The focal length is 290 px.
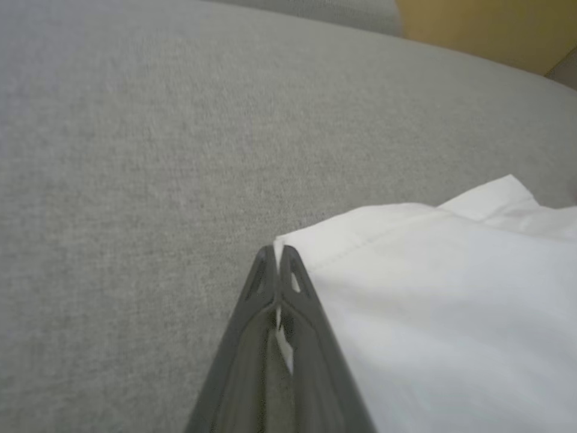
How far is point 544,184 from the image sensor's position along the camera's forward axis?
19.7cm

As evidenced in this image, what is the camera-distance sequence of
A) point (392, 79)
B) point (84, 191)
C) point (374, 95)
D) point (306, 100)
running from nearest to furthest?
point (84, 191)
point (306, 100)
point (374, 95)
point (392, 79)

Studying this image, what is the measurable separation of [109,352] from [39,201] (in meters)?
0.057

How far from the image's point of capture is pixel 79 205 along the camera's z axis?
9.6cm

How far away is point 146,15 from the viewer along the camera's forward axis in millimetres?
178

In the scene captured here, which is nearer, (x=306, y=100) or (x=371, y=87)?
(x=306, y=100)

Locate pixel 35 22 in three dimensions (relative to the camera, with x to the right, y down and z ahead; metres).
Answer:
(-0.133, -0.102, 0.146)

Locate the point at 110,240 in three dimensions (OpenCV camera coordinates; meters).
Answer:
(-0.059, 0.008, 0.093)

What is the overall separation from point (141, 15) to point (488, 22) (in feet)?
1.673

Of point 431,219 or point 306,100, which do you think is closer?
point 431,219

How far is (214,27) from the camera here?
0.191 meters

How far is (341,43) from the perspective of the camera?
23.2cm

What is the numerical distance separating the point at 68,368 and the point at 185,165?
0.258 ft

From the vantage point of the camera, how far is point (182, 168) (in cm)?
11.7

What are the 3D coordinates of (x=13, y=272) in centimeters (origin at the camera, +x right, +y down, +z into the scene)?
(-8.1, 1.6, 8.0)

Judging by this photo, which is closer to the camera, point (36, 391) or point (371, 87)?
point (36, 391)

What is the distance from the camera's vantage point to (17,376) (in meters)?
0.068

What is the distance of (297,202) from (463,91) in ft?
0.671

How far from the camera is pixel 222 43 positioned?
18.1 cm

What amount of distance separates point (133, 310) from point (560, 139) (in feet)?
1.124

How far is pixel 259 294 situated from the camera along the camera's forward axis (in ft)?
0.265

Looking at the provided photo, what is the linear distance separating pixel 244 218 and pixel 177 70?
9.4 centimetres

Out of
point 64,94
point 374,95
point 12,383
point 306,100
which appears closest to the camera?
point 12,383
